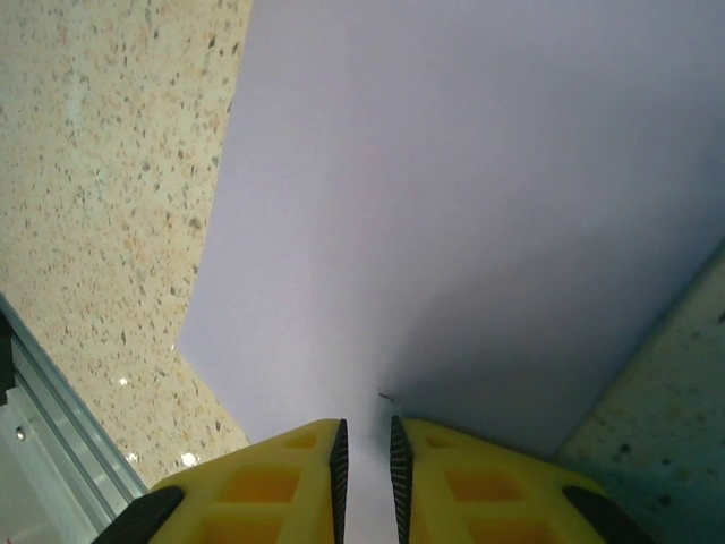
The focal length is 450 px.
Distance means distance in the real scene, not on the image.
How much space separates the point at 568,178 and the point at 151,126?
0.389ft

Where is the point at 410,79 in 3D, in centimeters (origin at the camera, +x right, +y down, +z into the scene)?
(0.8, -3.4, 7.7)

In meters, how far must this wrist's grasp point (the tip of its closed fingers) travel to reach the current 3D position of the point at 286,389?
0.031

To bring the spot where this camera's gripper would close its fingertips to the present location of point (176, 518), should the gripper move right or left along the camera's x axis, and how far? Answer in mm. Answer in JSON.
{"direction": "left", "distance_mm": 25}

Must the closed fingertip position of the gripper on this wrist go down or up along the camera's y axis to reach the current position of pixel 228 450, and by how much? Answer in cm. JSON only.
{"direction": "down", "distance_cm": 2.0}

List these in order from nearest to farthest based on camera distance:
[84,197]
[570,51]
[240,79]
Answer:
[570,51]
[240,79]
[84,197]

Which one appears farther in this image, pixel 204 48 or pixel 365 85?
pixel 204 48

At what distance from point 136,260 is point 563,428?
0.141 m

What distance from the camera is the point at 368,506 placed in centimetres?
10.5

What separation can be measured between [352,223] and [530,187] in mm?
36

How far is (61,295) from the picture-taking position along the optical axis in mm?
206

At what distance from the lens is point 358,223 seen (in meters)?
0.090

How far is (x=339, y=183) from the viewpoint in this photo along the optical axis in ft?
0.299

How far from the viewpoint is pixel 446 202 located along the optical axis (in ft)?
0.254

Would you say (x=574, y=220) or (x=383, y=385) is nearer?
(x=574, y=220)

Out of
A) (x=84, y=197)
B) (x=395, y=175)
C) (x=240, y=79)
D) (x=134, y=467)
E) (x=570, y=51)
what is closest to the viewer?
(x=570, y=51)

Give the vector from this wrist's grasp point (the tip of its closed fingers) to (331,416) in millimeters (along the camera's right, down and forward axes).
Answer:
(-9, -1, 14)

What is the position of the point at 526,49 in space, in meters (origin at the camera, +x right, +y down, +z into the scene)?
(0.024, -0.033, 0.065)

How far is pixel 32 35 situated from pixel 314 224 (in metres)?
0.161

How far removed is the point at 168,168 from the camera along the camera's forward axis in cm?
13.0

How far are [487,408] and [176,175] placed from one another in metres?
0.105

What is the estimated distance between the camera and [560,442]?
7.3 cm

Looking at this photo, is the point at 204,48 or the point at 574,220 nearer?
the point at 574,220

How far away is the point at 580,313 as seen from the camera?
67mm

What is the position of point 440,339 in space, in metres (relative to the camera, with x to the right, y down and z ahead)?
(0.014, 0.012, 0.083)

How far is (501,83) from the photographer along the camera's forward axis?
0.068m

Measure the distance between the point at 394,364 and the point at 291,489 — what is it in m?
0.032
